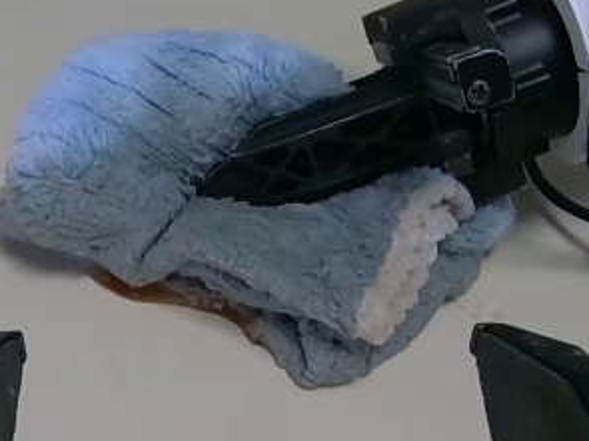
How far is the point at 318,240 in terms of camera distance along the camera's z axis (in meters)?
0.255

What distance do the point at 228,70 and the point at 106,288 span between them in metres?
0.084

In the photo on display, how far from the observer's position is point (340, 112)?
25.8 centimetres

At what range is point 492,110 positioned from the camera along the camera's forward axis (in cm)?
25.0

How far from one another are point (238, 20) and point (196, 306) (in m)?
0.209

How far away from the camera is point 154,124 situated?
0.264 meters

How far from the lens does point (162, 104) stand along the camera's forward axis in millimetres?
266

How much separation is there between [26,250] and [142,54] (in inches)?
3.13

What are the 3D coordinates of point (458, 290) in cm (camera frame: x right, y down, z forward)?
(5.7, 2.5, 28.5)

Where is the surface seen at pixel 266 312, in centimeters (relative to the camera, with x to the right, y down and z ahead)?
(-1.0, 3.0, 25.9)

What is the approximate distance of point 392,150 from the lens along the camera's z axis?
0.261m

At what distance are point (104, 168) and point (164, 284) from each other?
44 millimetres

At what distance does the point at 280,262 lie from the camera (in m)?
0.248

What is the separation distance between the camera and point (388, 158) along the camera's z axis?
0.860ft

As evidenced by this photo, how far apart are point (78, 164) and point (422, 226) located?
11.3 cm

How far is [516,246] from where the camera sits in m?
0.310

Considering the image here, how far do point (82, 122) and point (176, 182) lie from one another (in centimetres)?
3.7

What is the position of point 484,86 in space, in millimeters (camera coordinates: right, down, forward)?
(54, -38, 244)
